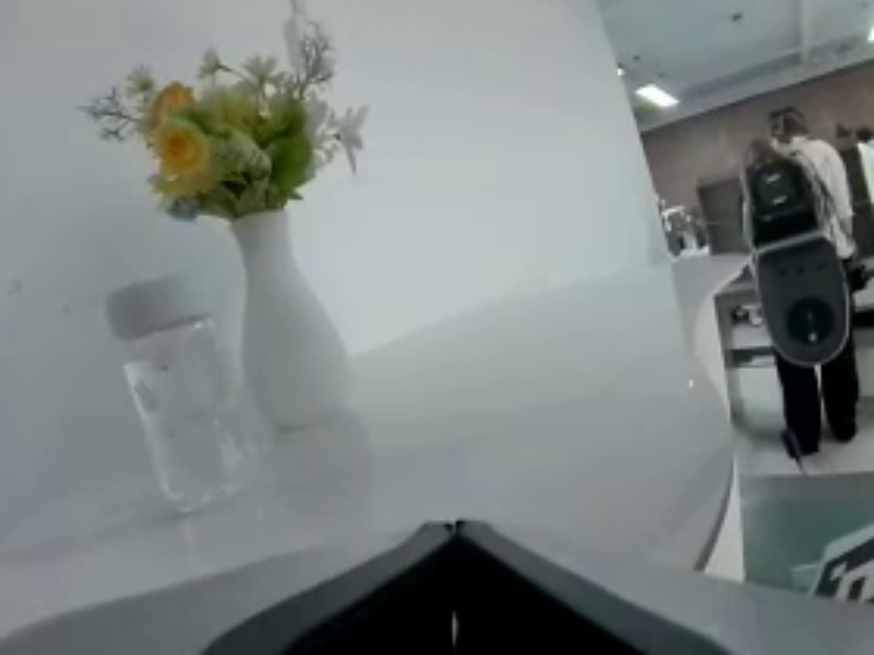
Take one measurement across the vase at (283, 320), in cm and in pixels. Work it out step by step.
True size ≈ 7.9 cm
Opposite edges: (245, 327), (326, 314)
Size in pixels = √((326 − 245)² + (327 − 314)²) = 82 px
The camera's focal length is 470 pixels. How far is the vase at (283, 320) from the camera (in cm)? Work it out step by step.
Distance = focal length × true size / size in pixels = 470 × 7.9 / 82 = 45.3 cm
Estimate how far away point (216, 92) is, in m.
0.374
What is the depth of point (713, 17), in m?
3.963
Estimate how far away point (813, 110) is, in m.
4.844
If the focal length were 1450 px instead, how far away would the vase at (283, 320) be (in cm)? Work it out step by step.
Distance = focal length × true size / size in pixels = 1450 × 7.9 / 82 = 139.7 cm
